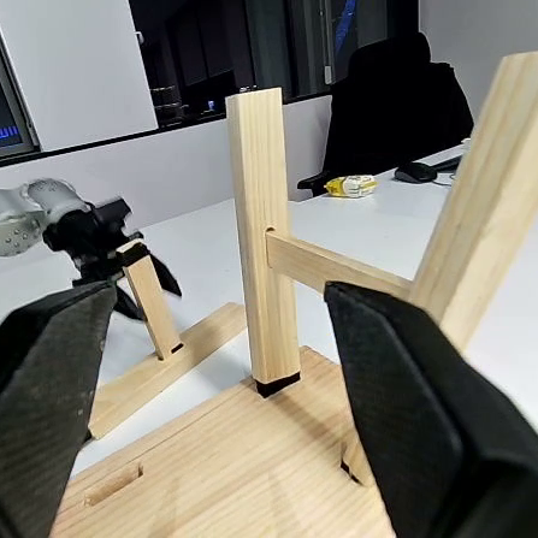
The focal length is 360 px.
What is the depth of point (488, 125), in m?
0.124
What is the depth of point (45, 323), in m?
0.071
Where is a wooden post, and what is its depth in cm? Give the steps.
Pixel: (256, 134)
Endpoints: (253, 93), (274, 393)
Span in pixels = √((274 − 253)² + (393 − 93)²) = 301 px
Physical span ≈ 21.5 cm
Distance from the camera = focal length × physical span / span in pixels = 360 × 21.5 / 301 = 25.7 cm
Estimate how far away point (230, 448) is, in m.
0.242
